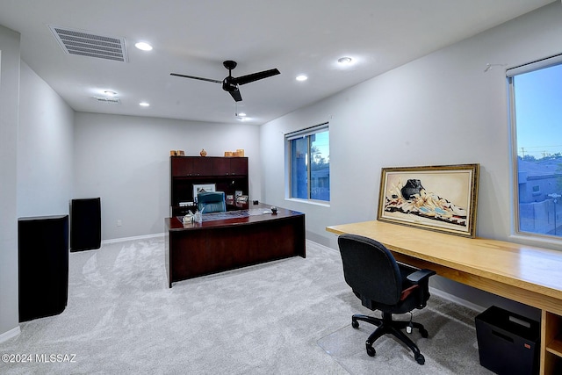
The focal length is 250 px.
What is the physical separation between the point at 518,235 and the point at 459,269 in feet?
3.28

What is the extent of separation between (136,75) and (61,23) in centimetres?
111

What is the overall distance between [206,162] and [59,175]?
2.50 m

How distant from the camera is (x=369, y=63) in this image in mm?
3031

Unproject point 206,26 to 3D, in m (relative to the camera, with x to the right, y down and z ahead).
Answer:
(-0.66, -1.44, 2.26)

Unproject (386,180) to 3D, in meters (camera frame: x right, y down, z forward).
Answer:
(1.36, -0.09, 3.25)

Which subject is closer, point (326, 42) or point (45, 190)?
point (326, 42)

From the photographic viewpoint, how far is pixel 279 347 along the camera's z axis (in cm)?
197

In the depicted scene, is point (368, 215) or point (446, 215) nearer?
point (446, 215)

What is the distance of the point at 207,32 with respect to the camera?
235 cm

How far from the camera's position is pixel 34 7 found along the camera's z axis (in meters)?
1.96

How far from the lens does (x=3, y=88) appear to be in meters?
2.07

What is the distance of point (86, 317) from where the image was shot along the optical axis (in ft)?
7.95

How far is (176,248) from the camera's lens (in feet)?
10.6

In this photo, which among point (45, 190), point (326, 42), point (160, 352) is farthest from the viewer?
point (45, 190)

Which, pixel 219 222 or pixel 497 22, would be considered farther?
pixel 219 222

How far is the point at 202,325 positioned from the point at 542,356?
2.37 meters

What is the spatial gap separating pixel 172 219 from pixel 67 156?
240cm

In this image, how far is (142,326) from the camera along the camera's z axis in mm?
2275

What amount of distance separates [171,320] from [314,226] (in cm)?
300

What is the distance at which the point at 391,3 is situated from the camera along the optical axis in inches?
77.3

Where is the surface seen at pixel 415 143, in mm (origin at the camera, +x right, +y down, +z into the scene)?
(1586, -517, 2969)

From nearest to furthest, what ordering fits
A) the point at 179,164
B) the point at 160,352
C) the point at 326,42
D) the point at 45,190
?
the point at 160,352, the point at 326,42, the point at 45,190, the point at 179,164
